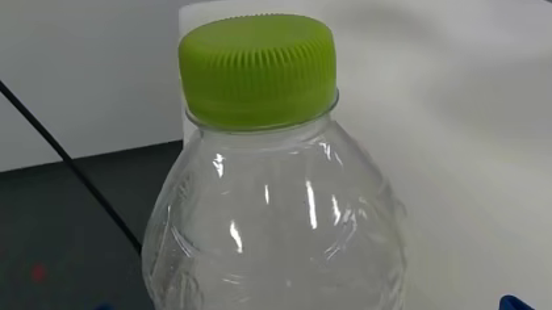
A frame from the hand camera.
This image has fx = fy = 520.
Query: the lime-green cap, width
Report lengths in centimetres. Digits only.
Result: 3.0
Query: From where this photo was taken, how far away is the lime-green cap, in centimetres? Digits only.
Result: 9.1
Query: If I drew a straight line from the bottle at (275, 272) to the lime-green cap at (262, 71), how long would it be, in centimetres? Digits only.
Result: 3.8
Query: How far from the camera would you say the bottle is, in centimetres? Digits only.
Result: 10.0
